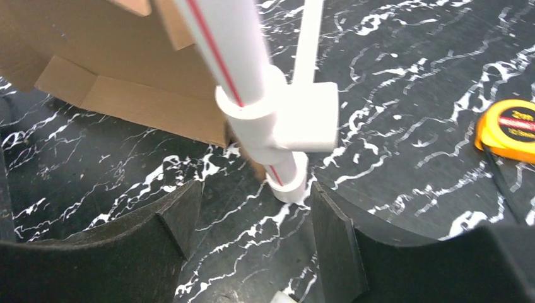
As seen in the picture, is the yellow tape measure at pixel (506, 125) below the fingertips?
Nope.
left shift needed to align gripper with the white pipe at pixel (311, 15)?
Nope.
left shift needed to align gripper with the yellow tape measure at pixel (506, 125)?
Nope.
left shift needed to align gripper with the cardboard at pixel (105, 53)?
Yep.
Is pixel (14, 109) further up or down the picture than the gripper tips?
In the picture, pixel (14, 109) appears further up.
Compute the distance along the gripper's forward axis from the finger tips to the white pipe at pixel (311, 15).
29.0 centimeters forward.
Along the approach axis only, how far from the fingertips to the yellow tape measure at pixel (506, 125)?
Roughly 9.9 centimeters ahead of the tips.
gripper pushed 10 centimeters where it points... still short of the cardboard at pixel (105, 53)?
Yep.
